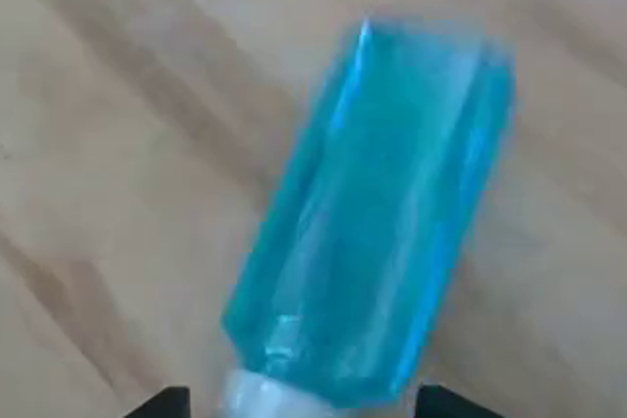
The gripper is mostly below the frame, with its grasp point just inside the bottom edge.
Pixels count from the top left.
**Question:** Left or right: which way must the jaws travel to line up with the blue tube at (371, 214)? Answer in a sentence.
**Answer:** Relative to the gripper, the blue tube is on the right.

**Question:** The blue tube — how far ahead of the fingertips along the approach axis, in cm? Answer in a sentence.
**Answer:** Along the gripper's pointing direction, the blue tube lies ahead of the fingertips by 1.1 cm.

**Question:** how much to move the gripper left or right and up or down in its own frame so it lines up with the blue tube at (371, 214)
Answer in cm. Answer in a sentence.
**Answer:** In the end effector's frame, pointing the fingers straight at the blue tube at (371, 214) calls for a shift of 1.2 cm right and 3.2 cm up.

